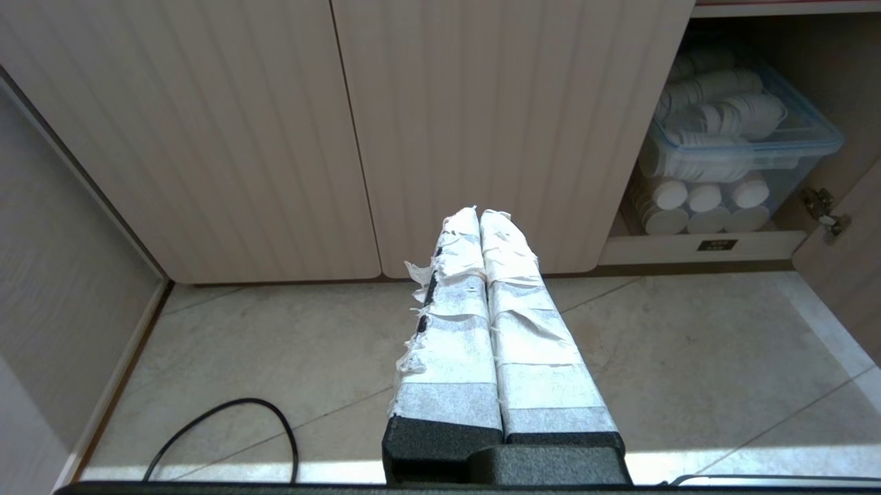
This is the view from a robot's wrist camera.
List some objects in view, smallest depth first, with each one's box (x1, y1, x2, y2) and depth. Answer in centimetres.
beige wooden cabinet: [0, 0, 693, 283]; 64.3 cm
clear plastic storage box: [637, 36, 844, 215]; 81.6 cm
white paper cup: [725, 170, 769, 208]; 81.8 cm
white paper cup: [642, 177, 688, 210]; 82.4 cm
white paper cup: [687, 183, 721, 212]; 83.4 cm
white paper cup: [722, 93, 787, 141]; 84.8 cm
white paper cup: [724, 205, 770, 232]; 87.4 cm
white paper cup: [686, 206, 730, 234]; 87.6 cm
white paper cup: [642, 206, 689, 235]; 88.1 cm
white paper cup: [684, 47, 735, 74]; 95.0 cm

